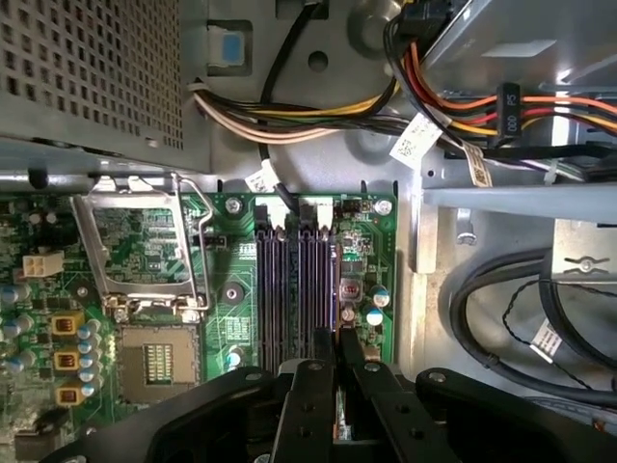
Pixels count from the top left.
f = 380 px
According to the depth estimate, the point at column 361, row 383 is 108 millimetres from the camera.
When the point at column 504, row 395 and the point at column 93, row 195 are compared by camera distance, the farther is the point at column 93, row 195.
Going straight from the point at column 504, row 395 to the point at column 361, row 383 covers 37 millimetres.
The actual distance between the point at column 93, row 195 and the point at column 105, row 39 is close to 83 millimetres.
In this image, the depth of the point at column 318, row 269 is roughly 182 millimetres.
